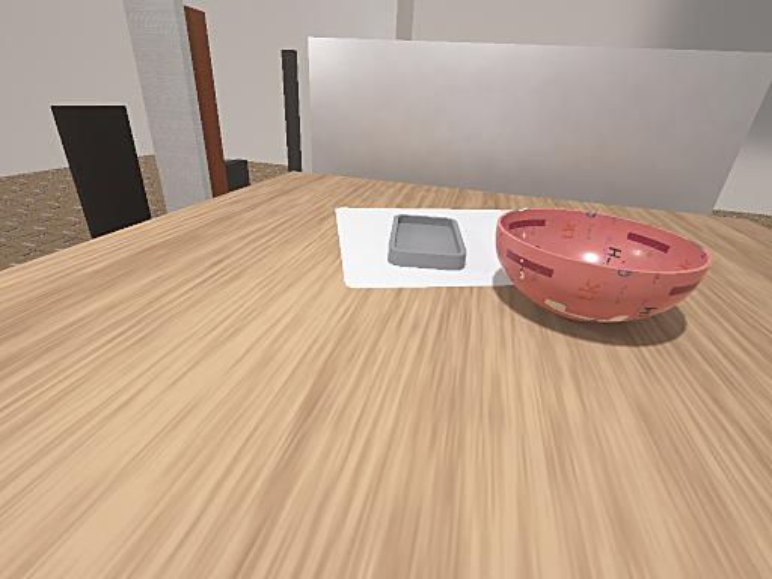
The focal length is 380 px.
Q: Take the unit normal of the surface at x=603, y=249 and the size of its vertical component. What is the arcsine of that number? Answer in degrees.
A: 29°
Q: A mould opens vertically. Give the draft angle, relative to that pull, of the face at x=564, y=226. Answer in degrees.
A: 11°
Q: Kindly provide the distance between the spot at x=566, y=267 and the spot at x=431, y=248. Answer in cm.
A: 19.9 cm
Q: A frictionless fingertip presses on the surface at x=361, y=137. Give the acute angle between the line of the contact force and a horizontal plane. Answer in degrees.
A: 0°
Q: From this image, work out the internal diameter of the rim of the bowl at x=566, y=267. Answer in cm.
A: 15.7 cm
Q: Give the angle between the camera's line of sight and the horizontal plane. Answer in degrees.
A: 27°
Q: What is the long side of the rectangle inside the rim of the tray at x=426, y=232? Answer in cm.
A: 13.4 cm
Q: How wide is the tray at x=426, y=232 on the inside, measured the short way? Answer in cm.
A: 7.4 cm
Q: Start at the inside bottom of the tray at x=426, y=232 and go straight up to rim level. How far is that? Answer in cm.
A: 1.1 cm
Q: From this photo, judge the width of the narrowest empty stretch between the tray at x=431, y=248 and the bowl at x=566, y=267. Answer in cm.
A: 4.5 cm
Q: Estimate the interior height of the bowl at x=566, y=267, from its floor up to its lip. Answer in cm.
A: 6.5 cm
